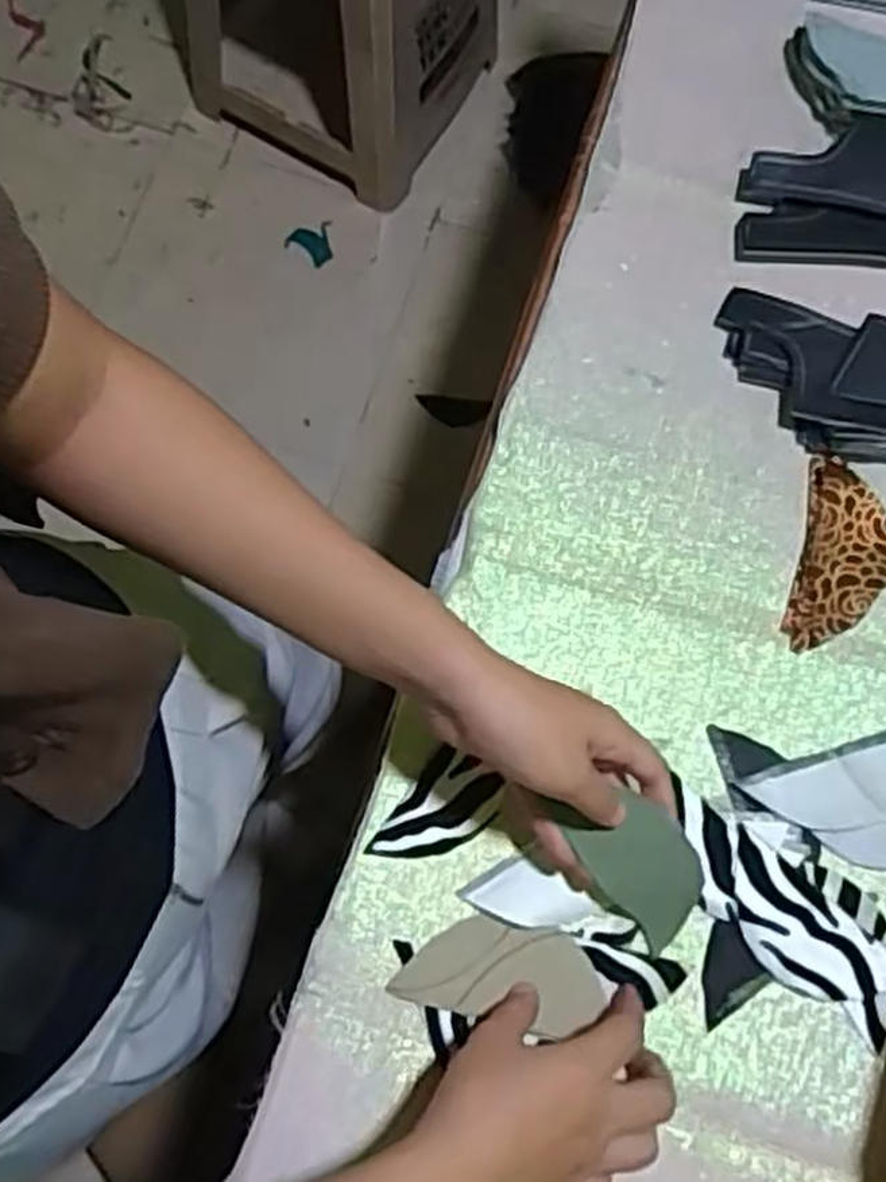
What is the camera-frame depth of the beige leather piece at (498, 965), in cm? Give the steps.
Edges: (417, 951), (609, 1003)
Physical span parallel to the image plane ≈ 10.0 cm
Apparent span = sqrt((609 - 417)^2 + (1003 - 951)^2) = 199 px
Focal length ≈ 1010 px
Distance from the camera = focal length * physical span / apparent span = 1010 * 10.0 / 199 = 50.8 cm
